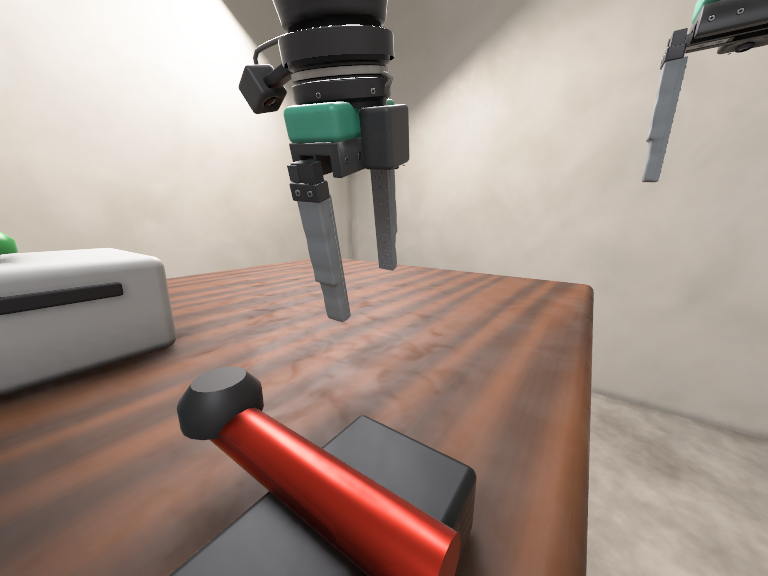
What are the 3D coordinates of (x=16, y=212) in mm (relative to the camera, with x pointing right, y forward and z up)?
(-1188, 946, 244)

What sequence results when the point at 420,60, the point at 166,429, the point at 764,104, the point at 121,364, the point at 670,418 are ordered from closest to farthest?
the point at 166,429
the point at 121,364
the point at 764,104
the point at 670,418
the point at 420,60

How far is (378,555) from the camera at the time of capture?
75 millimetres

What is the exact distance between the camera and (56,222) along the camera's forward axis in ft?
3.345

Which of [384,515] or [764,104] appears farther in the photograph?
[764,104]

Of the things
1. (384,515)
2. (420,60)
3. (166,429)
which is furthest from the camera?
(420,60)

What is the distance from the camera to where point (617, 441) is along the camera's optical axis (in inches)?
47.03

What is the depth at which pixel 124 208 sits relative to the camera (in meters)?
1.161

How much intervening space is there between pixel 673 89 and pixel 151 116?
5.275 ft

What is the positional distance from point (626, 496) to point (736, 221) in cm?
111.9

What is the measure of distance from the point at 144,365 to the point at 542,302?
0.489 metres

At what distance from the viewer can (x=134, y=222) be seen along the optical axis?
1.192 metres

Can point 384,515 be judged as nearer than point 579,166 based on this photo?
Yes

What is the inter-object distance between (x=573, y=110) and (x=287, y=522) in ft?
5.910

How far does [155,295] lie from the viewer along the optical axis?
26.7cm

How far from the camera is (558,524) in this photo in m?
0.123

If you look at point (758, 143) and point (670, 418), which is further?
point (670, 418)

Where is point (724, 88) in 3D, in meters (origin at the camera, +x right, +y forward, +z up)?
(1.273, 1.095, 0.746)

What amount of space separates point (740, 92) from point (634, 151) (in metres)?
0.322

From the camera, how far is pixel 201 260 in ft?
4.651

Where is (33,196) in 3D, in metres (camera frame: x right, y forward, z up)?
(-1.162, 0.970, 0.303)

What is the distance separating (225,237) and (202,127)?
1.650ft

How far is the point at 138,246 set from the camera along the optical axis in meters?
1.213
